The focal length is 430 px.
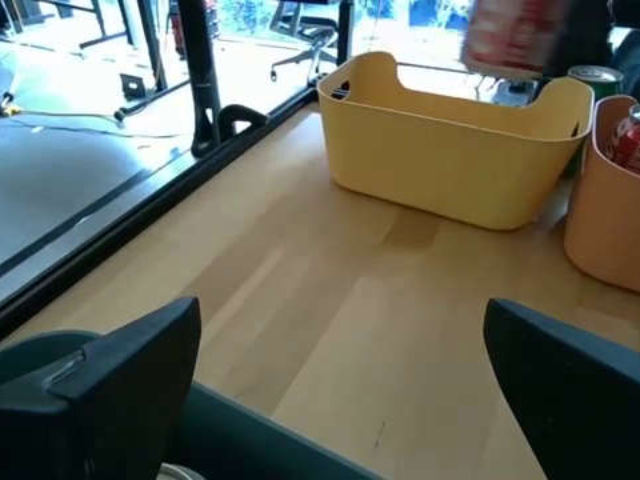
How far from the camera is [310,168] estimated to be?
585 mm

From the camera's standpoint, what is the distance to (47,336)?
0.21m

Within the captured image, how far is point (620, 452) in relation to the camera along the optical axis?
6.9cm

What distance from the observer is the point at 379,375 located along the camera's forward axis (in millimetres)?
342

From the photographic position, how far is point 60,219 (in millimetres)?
2020

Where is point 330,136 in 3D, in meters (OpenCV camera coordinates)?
(0.011, -0.119, 0.502)

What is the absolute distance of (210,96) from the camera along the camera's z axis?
236.5 centimetres

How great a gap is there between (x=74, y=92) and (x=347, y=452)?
12.535ft

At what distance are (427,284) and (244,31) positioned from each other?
3.77 meters

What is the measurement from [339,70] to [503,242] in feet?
0.94

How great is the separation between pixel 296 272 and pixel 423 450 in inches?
7.76

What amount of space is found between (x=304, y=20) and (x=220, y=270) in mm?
3328

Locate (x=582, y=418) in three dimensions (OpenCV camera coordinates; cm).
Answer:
(4.5, 3.0, 7.6)

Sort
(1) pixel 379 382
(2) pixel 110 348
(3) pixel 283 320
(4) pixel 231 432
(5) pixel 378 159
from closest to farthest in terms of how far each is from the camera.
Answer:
(2) pixel 110 348
(4) pixel 231 432
(1) pixel 379 382
(3) pixel 283 320
(5) pixel 378 159

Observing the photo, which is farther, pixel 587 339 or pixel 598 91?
pixel 598 91

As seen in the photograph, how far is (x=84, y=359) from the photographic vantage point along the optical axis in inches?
2.71

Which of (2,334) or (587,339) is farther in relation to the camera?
(2,334)

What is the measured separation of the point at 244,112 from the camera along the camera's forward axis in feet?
2.13

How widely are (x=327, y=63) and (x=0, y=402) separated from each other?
11.793ft

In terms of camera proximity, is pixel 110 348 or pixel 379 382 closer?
pixel 110 348

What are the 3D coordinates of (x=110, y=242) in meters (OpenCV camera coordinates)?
(-0.224, 0.002, 0.444)

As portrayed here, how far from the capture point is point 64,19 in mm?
4113

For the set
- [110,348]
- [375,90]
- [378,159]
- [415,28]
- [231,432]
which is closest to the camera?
[110,348]
